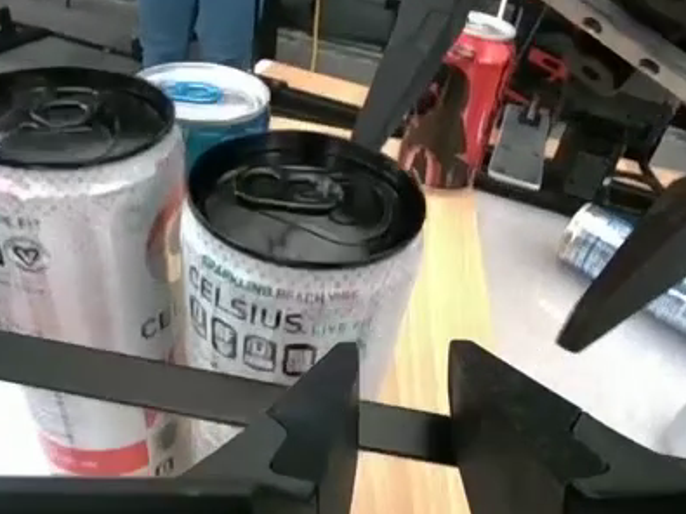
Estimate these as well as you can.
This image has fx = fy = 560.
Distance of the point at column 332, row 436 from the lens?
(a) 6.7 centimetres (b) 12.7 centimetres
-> (a)
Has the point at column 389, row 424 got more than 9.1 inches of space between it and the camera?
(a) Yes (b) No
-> (b)
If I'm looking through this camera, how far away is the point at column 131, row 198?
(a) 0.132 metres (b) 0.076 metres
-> (a)
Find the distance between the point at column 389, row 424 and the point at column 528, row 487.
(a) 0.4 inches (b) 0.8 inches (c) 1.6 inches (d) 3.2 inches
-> (c)
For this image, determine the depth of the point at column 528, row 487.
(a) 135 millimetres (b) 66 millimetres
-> (b)
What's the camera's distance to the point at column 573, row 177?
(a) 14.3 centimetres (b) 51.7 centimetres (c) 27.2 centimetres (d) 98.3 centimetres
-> (b)
